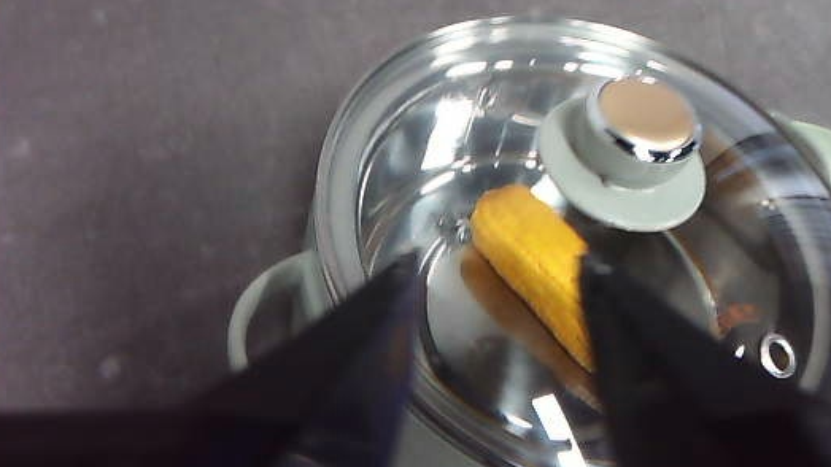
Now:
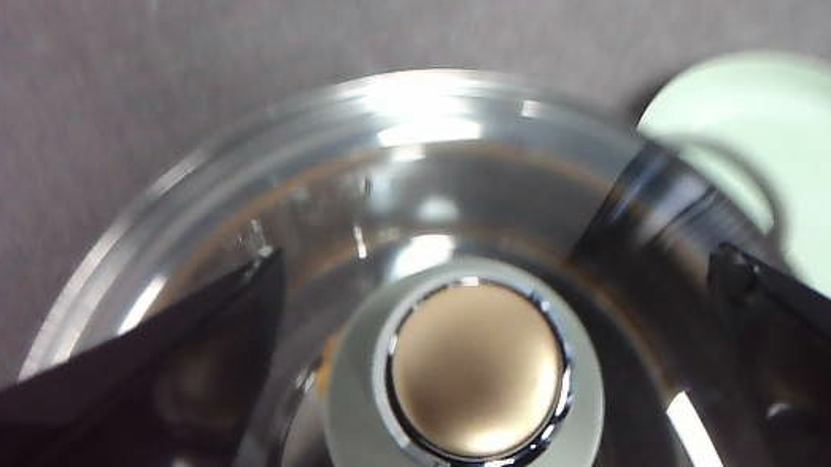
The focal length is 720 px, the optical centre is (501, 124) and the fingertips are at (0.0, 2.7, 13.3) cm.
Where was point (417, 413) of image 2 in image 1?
[615, 123]
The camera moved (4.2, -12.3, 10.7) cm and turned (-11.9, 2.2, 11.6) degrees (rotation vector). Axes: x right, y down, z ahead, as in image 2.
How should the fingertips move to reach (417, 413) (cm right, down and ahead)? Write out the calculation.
In image 1: (615, 123)
Lens distortion: small
With the camera's turn undone = (615, 123) rotated by (11.9, -2.2, -11.6) degrees = (572, -48)
Parallax in y = -48 - 413 = -461 px
Pixels from centre = -48 - 124 = -172 px
Depth = (focal length · move down - pixels from centre · move ahead) / parallax = (720 · (-12.3) - (-172) · 10.7) / (-461) = (-8856 - (-1840.4)) / (-461) = -7015.6 / (-461) = 15.2 cm
Right of the camera = (x - centre x) · depth / focal length = (417 - 501) · 15.2 / 720 = -1.8 cm
Down from the camera = (y - centre y) · depth / focal length = (413 - 124) · 15.2 / 720 = 6.1 cm
From the fingertips = (right, down, depth) - fingertips = (-1.8, 6.1, 15.2) - (0.0, 2.7, 13.3) = (-1.8, 3.4, 1.9) cm
Between the fingers? no
